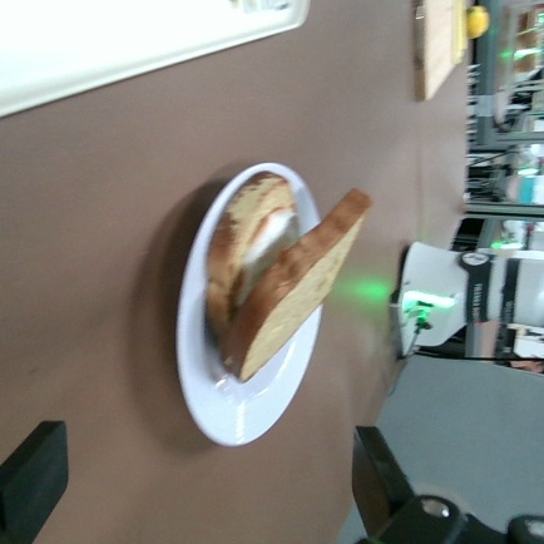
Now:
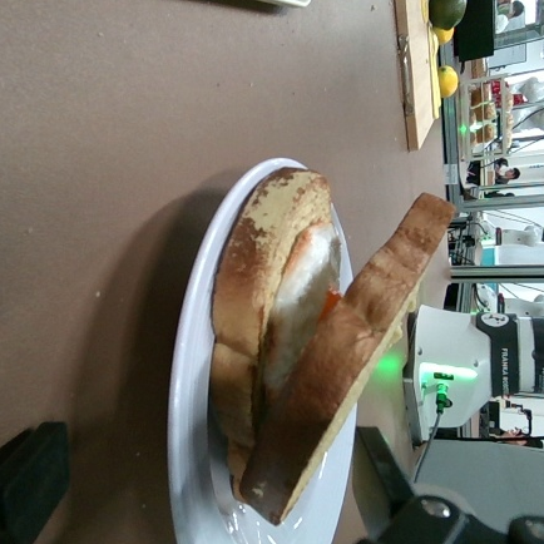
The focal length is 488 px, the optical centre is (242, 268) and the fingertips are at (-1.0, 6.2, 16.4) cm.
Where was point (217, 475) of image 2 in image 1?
[212, 356]
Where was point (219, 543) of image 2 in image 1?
[211, 394]
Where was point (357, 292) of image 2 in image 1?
[286, 259]
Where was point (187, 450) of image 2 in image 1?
[190, 337]
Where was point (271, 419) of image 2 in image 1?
[234, 324]
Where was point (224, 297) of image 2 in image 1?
[213, 258]
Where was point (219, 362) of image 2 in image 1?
[211, 291]
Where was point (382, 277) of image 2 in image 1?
[302, 251]
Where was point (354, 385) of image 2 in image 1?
[276, 310]
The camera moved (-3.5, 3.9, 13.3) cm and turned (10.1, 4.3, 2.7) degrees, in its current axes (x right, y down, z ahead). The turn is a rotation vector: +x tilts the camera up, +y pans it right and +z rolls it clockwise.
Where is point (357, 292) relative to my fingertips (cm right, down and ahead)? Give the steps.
Match in image 1: (286, 259)
Lens distortion: small
Without the rotation = (286, 259) rotated by (-10.1, -4.3, -2.7) degrees = (251, 344)
Parallax in x = 251 - 357 = -106 px
Pixels from centre = 251 - 242 = 9 px
Depth = (focal length * move right - pixels from centre * move ahead) / parallax = (488 * (-3.5) - 9 * 13.3) / (-106) = (-1708 - 119.7) / (-106) = -1827.7 / (-106) = 17.2 cm
Right of the camera = (x - centre x) * depth / focal length = (357 - 242) * 17.2 / 488 = 4.1 cm
Down from the camera = (y - centre y) * depth / focal length = (292 - 268) * 17.2 / 488 = 0.8 cm
Offset = (right, down, depth) - fingertips = (4.1, 0.8, 17.2) - (-1.0, 6.2, 16.4) = (5.1, -5.4, 0.8) cm
Is that point where the fingertips would close? no
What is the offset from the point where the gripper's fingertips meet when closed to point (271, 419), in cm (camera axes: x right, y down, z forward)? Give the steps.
Match in image 1: (234, 324)
Lens distortion: small
Without the rotation = (234, 324) rotated by (-10.1, -4.3, -2.7) degrees = (201, 416)
Parallax in x = 201 - 271 = -70 px
Pixels from centre = 201 - 242 = -41 px
Depth = (focal length * move right - pixels from centre * move ahead) / parallax = (488 * (-3.5) - (-41) * 13.3) / (-70) = (-1708 - (-545.3)) / (-70) = -1162.7 / (-70) = 16.6 cm
Right of the camera = (x - centre x) * depth / focal length = (271 - 242) * 16.6 / 488 = 1.0 cm
Down from the camera = (y - centre y) * depth / focal length = (419 - 268) * 16.6 / 488 = 5.1 cm
Offset = (right, down, depth) - fingertips = (1.0, 5.1, 16.6) - (-1.0, 6.2, 16.4) = (2.0, -1.1, 0.2) cm
Is that point where the fingertips would close? maybe
